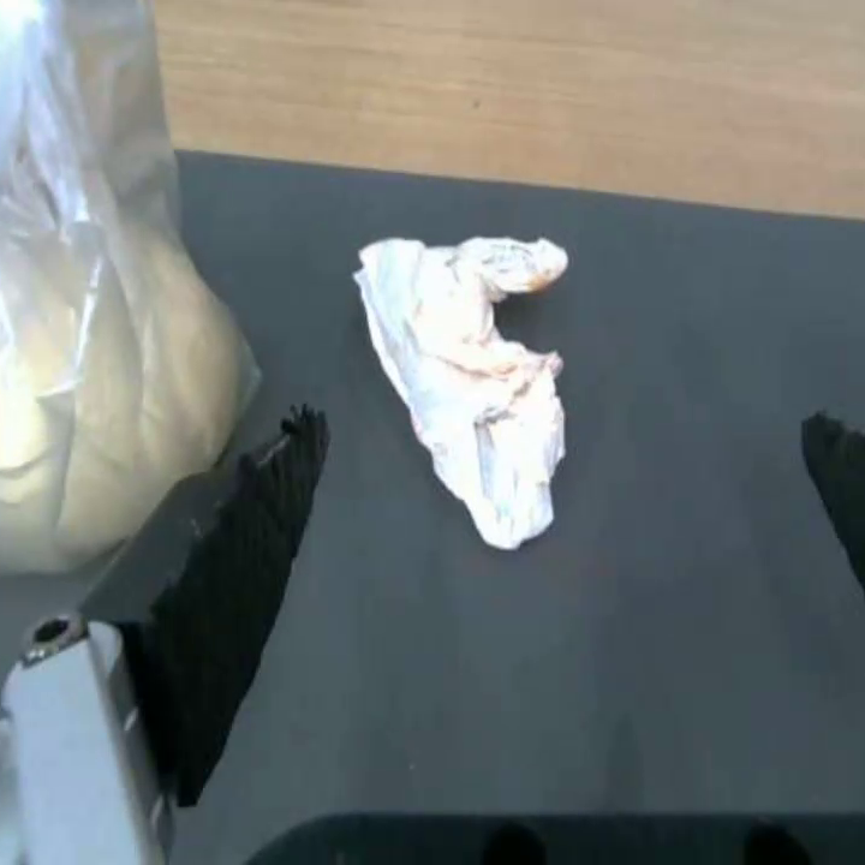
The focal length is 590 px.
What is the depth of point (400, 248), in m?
0.202
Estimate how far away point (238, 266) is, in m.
0.216
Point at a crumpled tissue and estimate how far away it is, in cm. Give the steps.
Position in the image: (479, 379)
Edges: (457, 498), (461, 242)
Apparent span = √((461 - 457)² + (498 - 242)²) = 256 px
True span ≈ 8.0 cm
Distance = focal length × true span / apparent span = 590 × 8.0 / 256 = 18.4 cm
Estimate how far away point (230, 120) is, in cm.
26.1
